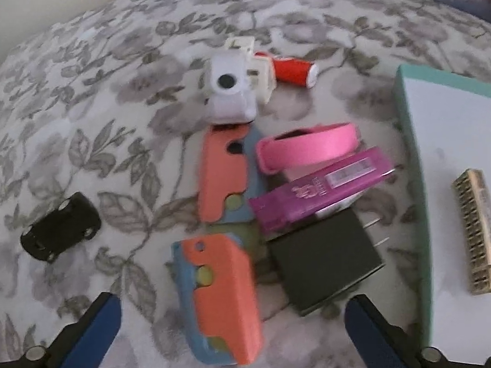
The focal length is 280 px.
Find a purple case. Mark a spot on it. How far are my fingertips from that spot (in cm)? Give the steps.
Where the fingertips would meet: at (232, 290), depth ≈ 12.9 cm
Purple case: at (320, 189), depth ≈ 13.5 cm
Ahead = object depth - fingertip depth = 13.5 - 12.9 = 0.6 cm
Right of the fingertips ≈ 4.4 cm
Down from the fingertips ≈ -4.9 cm
Total distance = √(ahead² + right² + down²) = √(0.6² + 4.4² + (-4.9)²) = 6.6 cm
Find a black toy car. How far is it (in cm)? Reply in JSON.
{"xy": [61, 226], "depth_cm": 17.9}
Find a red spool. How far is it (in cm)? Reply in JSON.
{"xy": [293, 72], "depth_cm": 19.4}
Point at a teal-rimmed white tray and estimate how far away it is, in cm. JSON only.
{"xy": [442, 188], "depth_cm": 15.2}
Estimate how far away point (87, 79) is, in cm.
28.4
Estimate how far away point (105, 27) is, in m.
0.34
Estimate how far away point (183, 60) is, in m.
0.25
